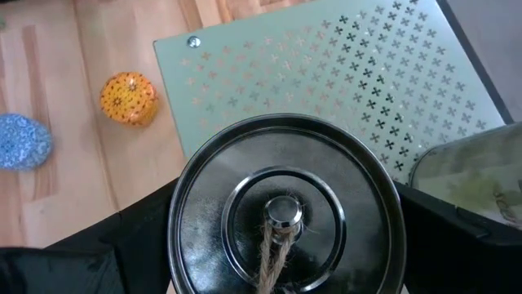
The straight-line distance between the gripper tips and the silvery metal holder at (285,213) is 3 cm.
